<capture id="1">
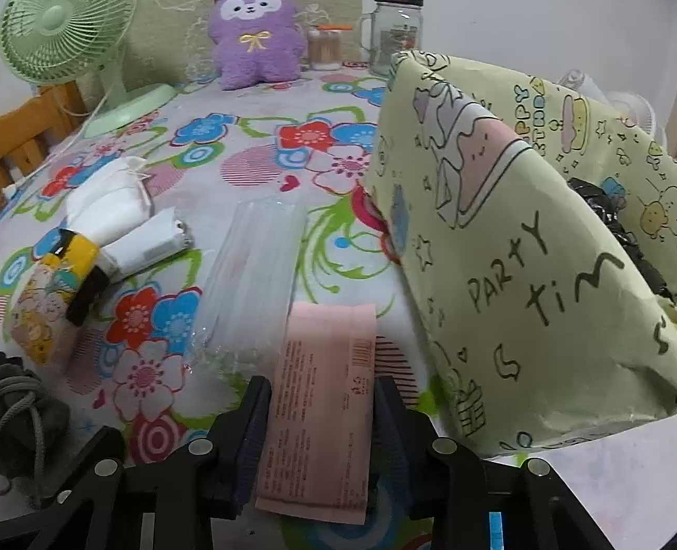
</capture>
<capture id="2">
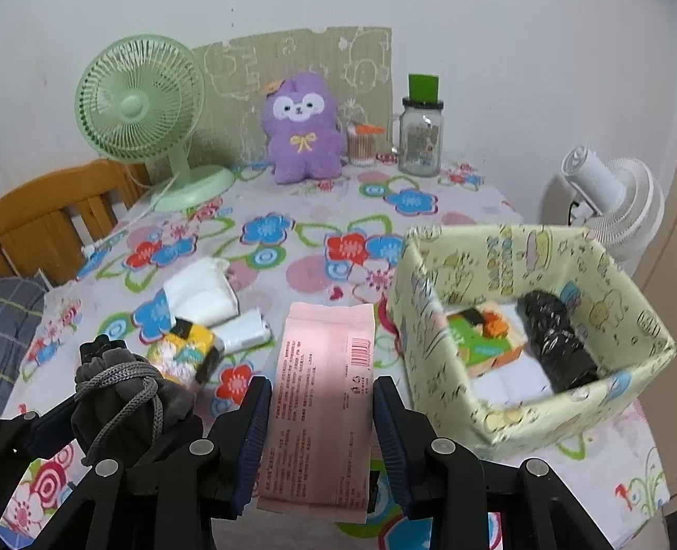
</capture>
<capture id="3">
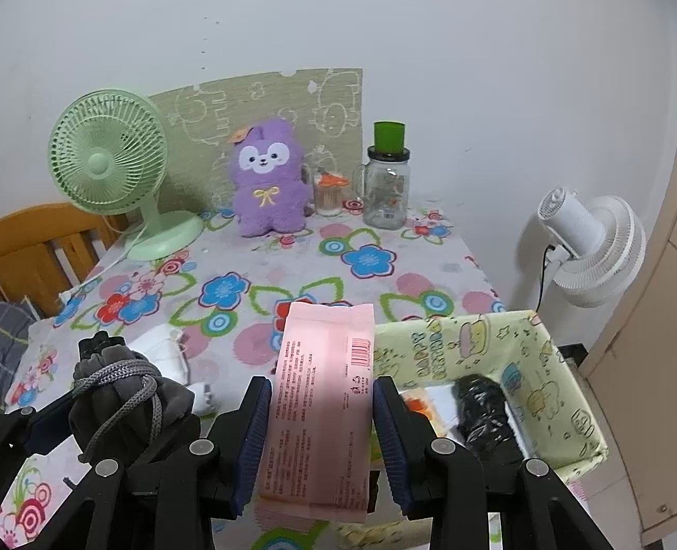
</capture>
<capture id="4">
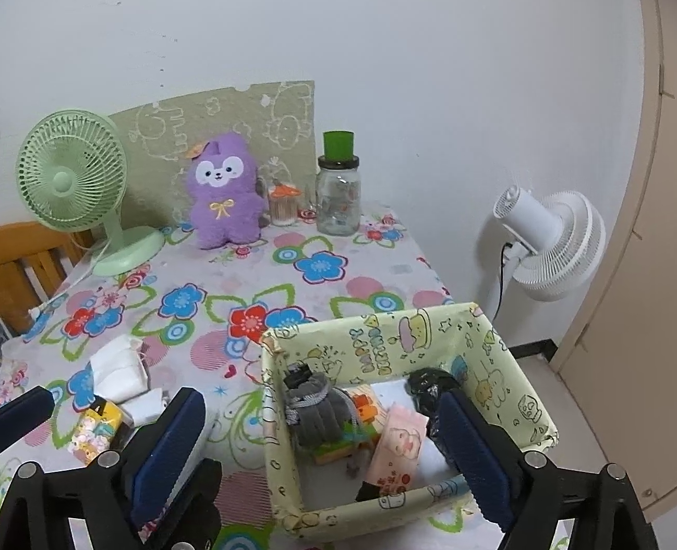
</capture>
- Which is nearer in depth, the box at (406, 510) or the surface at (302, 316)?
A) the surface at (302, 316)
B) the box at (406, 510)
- B)
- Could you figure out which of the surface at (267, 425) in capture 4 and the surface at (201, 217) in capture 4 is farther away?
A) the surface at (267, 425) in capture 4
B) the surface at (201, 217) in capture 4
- B)
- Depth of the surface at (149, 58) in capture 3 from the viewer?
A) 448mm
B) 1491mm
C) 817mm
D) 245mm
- A)
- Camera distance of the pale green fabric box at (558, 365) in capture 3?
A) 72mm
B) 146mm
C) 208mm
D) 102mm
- C)
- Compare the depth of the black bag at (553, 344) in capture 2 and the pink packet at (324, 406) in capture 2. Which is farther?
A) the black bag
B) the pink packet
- A)
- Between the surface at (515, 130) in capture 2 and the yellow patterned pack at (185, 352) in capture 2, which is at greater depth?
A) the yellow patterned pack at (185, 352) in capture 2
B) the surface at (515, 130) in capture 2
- B)
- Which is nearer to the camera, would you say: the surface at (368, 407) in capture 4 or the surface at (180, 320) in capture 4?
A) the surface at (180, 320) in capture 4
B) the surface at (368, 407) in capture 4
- B)
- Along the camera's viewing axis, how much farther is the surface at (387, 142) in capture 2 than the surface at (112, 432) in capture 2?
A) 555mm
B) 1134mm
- A)
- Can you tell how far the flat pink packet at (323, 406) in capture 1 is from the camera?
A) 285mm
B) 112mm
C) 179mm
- B)
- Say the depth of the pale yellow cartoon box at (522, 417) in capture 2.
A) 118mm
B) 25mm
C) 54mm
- A)
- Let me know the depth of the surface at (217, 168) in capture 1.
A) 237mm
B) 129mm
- A)
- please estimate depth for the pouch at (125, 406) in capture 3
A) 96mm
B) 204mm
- A)
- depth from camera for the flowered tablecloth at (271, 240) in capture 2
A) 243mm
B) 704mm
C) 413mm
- C)
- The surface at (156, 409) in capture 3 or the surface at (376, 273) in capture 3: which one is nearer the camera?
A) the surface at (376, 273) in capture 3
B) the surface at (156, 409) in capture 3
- B)
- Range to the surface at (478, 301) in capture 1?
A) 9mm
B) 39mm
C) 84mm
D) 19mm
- C)
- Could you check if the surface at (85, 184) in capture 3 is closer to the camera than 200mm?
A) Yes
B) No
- B)
